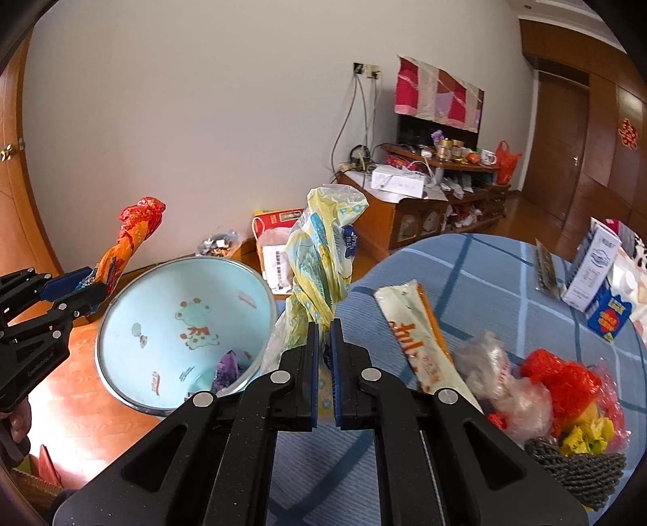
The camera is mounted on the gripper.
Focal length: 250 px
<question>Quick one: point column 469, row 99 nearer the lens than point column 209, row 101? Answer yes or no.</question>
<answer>no</answer>
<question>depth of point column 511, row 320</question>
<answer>21.8 cm</answer>
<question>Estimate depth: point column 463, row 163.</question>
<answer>119.8 cm</answer>
